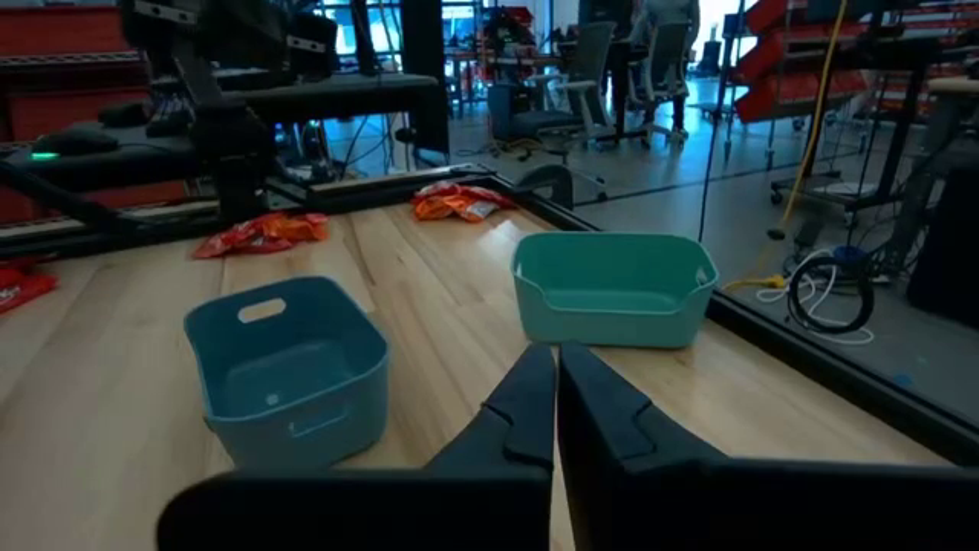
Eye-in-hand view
Q: L/R offset to the teal bin near <614, 288> from the tips (centimetres)? Count right as positive.
A: 9.9
Q: Tell me which way, left or right, the TCP should go for the blue bin near <294, 365>.
A: left
Q: Forward distance along the tool axis, fingertips to the blue bin near <294, 365> (centimetres)?
A: 23.7
Q: how far in front of the tool tip is the teal bin near <614, 288>, along the approach
Give it in centimetres.
A: 33.1
